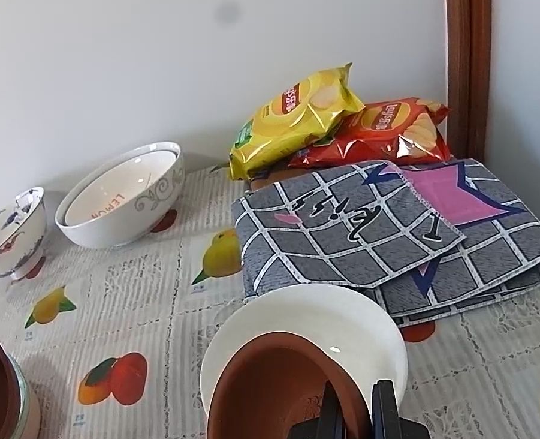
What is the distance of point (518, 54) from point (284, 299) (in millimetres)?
455

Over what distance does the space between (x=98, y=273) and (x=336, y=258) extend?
290 mm

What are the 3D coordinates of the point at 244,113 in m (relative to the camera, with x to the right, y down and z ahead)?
(-0.044, -0.164, 0.561)

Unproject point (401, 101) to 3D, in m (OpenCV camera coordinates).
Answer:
(0.155, -0.153, 0.428)

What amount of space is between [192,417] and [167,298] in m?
0.135

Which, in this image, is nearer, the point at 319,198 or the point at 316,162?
the point at 319,198

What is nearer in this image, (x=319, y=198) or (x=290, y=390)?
(x=290, y=390)

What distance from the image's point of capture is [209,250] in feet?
1.275

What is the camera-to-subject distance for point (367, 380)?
0.202m

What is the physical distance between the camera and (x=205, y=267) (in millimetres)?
378

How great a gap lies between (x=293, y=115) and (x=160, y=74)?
0.775 feet

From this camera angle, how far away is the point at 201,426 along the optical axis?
0.773ft

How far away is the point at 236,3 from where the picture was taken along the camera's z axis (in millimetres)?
470

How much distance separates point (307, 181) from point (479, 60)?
0.361 meters

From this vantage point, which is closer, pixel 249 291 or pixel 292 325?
pixel 292 325

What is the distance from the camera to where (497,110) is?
47.9 centimetres

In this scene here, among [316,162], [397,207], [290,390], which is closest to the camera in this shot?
[290,390]

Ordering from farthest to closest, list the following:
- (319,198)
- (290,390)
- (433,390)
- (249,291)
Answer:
(319,198) > (249,291) > (433,390) > (290,390)

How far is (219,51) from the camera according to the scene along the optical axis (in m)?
0.508

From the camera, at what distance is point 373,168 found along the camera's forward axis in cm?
35.1

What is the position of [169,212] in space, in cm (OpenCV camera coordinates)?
(-13.8, -1.4, 49.5)

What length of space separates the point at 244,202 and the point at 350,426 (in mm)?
292

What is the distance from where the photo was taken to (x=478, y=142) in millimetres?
543
